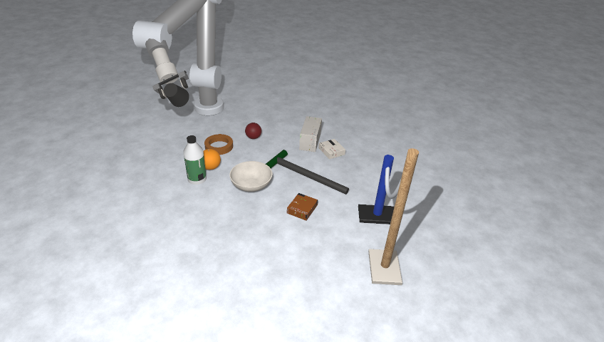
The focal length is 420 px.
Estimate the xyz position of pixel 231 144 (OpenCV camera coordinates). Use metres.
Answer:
(-0.272, -0.104, 1.646)

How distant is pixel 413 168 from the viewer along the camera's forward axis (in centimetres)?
99.0

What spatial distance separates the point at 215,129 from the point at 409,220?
872mm

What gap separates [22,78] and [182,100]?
1.076 m

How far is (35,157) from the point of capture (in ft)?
5.139

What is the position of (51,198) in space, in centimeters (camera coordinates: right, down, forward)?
(-82.5, 9.0, 140.0)

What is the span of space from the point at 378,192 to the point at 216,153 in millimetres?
596

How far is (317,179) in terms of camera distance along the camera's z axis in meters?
1.509

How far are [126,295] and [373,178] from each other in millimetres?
896

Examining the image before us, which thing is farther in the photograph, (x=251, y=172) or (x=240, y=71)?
(x=240, y=71)

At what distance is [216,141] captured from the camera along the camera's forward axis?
1696mm

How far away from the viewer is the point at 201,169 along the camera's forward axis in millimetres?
1459

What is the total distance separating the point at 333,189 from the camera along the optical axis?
1.497m

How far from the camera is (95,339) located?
40.21 inches

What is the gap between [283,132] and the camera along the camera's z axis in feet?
5.798

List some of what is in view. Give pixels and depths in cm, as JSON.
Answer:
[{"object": "box", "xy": [332, 149], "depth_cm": 164.3}, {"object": "ball", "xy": [253, 130], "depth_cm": 167.5}, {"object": "cup", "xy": [176, 95], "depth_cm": 147.9}, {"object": "bowl", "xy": [251, 176], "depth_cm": 152.6}]

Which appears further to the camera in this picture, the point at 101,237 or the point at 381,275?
the point at 101,237

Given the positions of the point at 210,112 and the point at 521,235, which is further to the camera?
the point at 210,112
